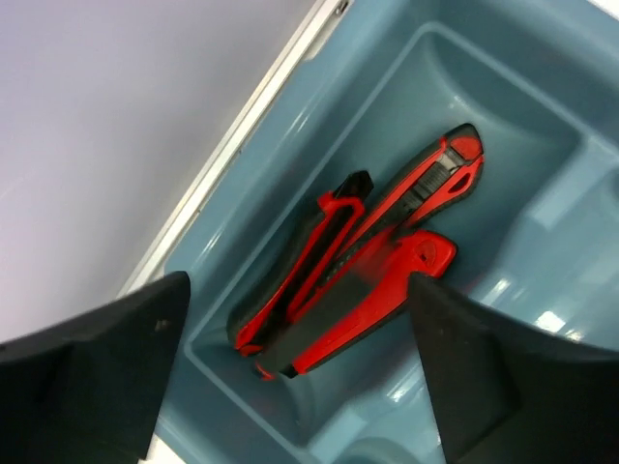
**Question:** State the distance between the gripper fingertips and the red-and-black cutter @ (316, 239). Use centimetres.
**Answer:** 9 cm

